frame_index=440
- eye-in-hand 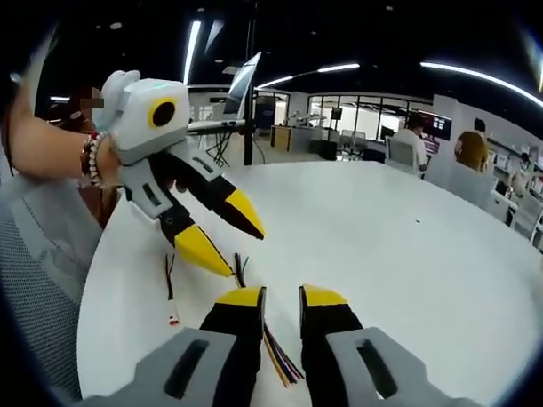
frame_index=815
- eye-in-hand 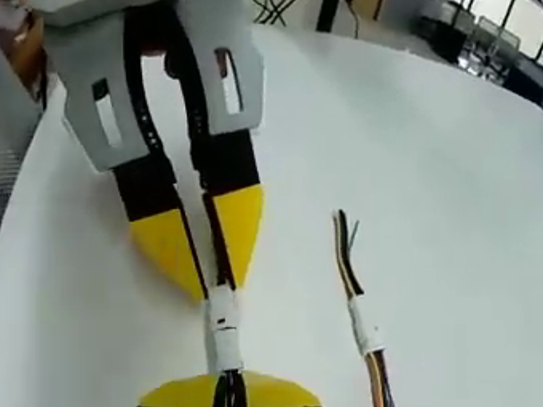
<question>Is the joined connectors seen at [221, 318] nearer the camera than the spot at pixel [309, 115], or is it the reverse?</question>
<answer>joined connectors seen at [221, 318]</answer>
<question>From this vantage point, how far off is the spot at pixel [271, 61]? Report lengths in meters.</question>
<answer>0.4</answer>
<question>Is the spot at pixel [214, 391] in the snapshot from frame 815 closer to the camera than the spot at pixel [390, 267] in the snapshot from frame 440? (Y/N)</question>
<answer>Y</answer>
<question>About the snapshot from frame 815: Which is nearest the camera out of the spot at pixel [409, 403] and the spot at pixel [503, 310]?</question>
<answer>spot at pixel [409, 403]</answer>
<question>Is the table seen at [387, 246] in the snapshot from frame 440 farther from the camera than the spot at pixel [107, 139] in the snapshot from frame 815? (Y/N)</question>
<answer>Y</answer>
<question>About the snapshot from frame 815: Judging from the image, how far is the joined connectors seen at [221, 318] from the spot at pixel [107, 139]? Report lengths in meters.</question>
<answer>0.1</answer>
